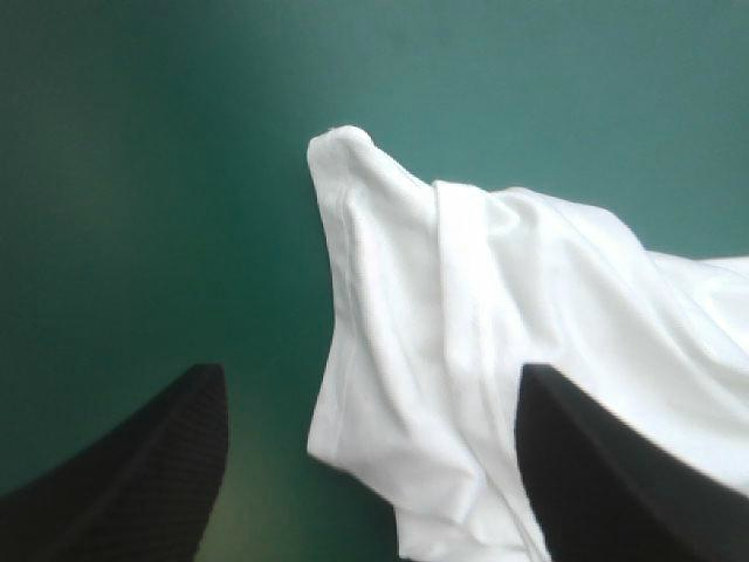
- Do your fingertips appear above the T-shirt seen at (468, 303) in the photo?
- no
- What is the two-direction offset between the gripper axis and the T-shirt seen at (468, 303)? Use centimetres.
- 4.9 cm to the right / 5.5 cm down
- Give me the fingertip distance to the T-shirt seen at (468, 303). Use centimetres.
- ~17.6 cm
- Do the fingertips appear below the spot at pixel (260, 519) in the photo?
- no
